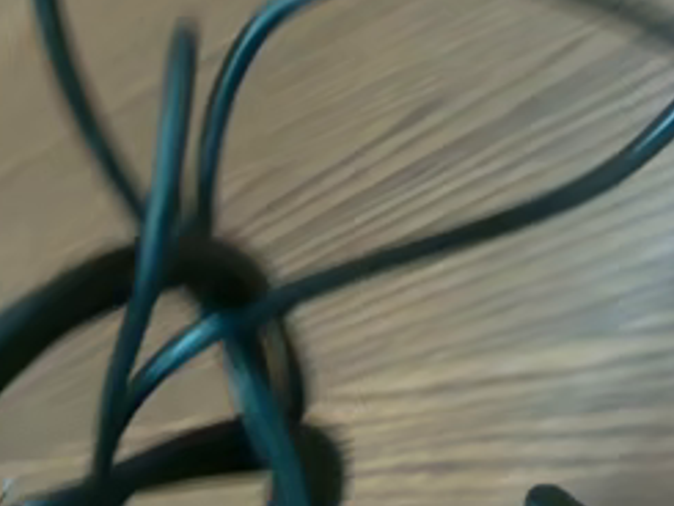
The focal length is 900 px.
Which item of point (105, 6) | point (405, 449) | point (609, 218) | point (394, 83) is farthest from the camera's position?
point (105, 6)

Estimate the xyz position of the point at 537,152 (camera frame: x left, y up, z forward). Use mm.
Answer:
(-81, 41, 370)

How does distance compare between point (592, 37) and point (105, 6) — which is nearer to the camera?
point (592, 37)

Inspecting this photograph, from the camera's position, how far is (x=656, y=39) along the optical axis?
13.77 inches

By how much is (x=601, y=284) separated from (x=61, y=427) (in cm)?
33.1

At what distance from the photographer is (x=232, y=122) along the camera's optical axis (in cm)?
49.3

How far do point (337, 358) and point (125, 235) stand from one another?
185 millimetres

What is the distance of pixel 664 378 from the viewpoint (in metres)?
0.320

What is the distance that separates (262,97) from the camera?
48.1cm

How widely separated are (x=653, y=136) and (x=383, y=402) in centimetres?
15.3

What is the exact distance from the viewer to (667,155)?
1.107 feet

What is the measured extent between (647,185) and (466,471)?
0.129 m

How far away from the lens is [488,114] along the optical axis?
390 mm

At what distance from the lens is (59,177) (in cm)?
59.2

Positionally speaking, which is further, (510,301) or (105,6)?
(105,6)

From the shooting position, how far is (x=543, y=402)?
13.60 inches

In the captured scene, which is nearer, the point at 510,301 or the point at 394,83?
the point at 510,301

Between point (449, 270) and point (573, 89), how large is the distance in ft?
0.294

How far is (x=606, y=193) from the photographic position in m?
0.349

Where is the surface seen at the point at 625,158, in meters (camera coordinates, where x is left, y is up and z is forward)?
(-0.108, 0.037, 0.347)

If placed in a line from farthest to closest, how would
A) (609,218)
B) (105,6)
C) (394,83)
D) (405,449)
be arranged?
(105,6) > (394,83) > (405,449) > (609,218)

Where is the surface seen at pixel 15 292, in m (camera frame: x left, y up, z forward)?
(0.219, -0.027, 0.593)

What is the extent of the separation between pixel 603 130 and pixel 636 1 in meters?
0.054
